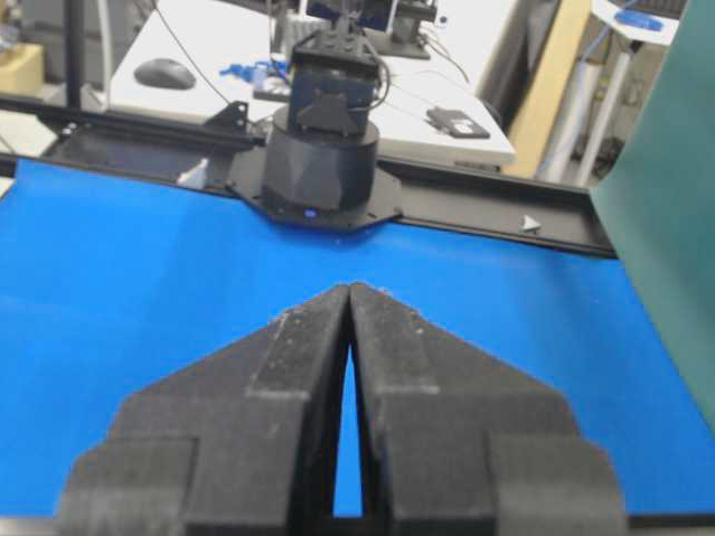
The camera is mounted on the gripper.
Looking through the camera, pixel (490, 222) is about 88.5 centimeters away.
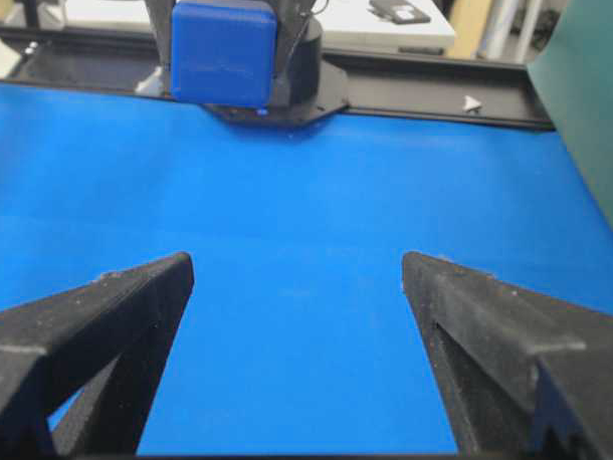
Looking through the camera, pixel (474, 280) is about 12.4 centimeters away.
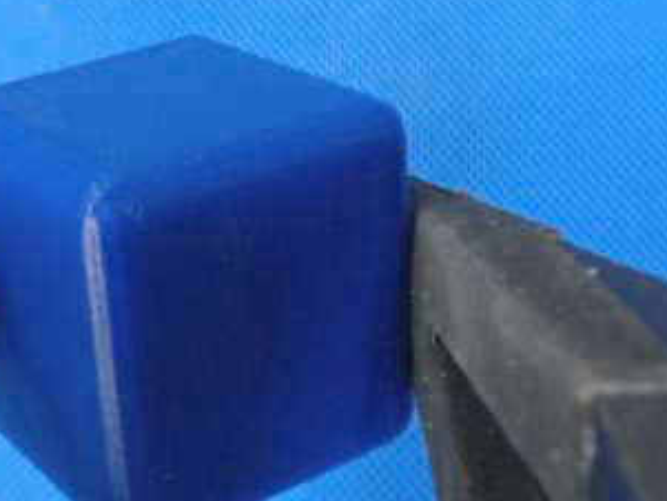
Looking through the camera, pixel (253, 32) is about 24.6 centimeters away.
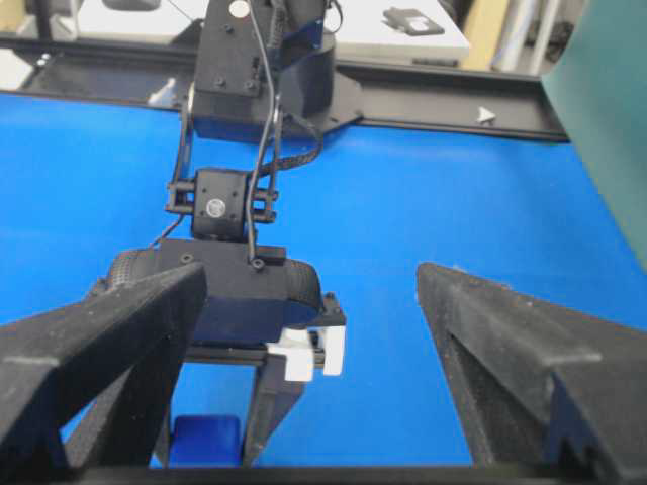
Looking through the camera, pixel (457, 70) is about 92.6 centimeters away.
